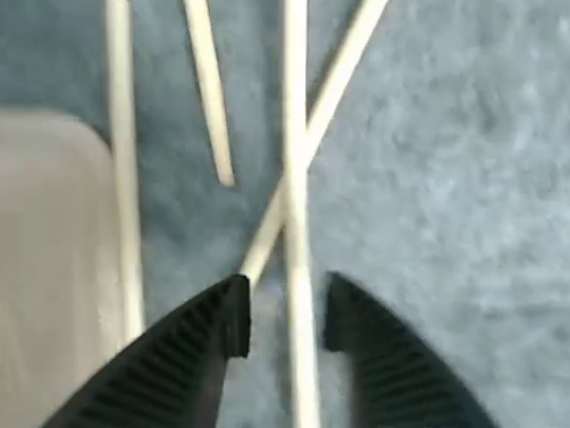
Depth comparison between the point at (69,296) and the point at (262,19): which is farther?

the point at (69,296)

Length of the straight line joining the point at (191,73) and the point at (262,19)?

2.4 cm

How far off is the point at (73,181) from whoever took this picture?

15.0 cm

